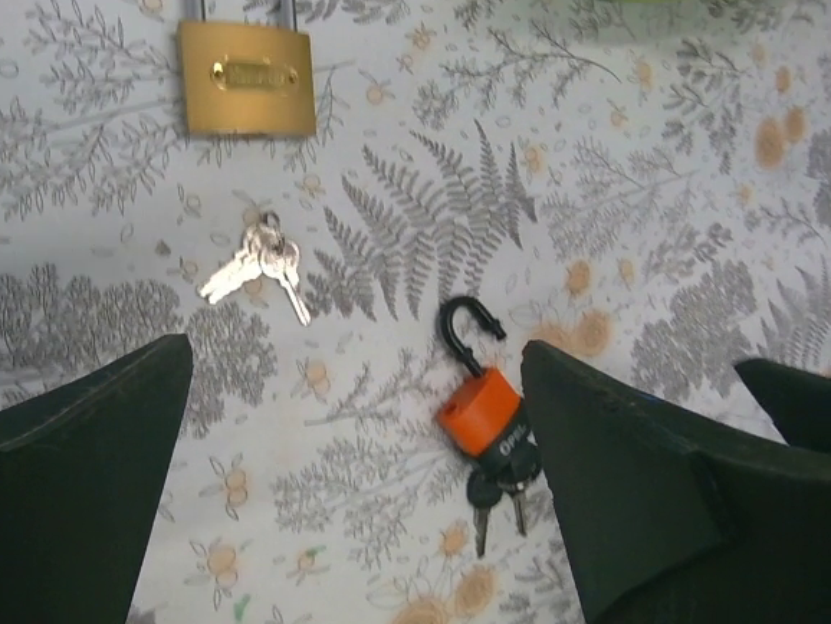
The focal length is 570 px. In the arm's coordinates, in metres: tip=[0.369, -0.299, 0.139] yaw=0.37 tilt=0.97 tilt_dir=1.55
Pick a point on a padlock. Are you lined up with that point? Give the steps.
Padlock: pixel (483, 416)
Where the gripper would land if lowered vertically: (227, 322)
Gap right in the image: about 0.129 m
Gap up in the image: about -0.051 m
Image right, in the arm's axes = (cos(yaw), sin(yaw)) = (cos(0.37), sin(0.37)) = (0.932, 0.362)
Image up, in the arm's axes = (-sin(yaw), cos(yaw)) = (-0.362, 0.932)
Move = gap right * image right + gap up * image up = 0.129 * (0.932, 0.362) + (-0.051) * (-0.362, 0.932) = (0.139, -0.001) m
Target = tip + move = (0.369, -0.299) + (0.139, -0.001) = (0.508, -0.300) m
Length of the move = sqrt(0.139^2 + (-0.001)^2) = 0.139 m
Lined up (within 0.02 m)? 0.139 >= 0.02, so no
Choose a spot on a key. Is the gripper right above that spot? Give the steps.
Key: pixel (483, 493)
Where the gripper would land if lowered vertically: (227, 322)
Gap right in the image: about 0.146 m
Gap up in the image: about -0.102 m
Image right, in the arm's axes = (cos(yaw), sin(yaw)) = (cos(0.37), sin(0.37)) = (0.932, 0.362)
Image up, in the arm's axes = (-sin(yaw), cos(yaw)) = (-0.362, 0.932)
Move = gap right * image right + gap up * image up = 0.146 * (0.932, 0.362) + (-0.102) * (-0.362, 0.932) = (0.173, -0.042) m
Target = tip + move = (0.369, -0.299) + (0.173, -0.042) = (0.542, -0.341) m
Length of the move = sqrt(0.173^2 + (-0.042)^2) = 0.178 m
Lined up (within 0.02 m)? 0.178 >= 0.02, so no
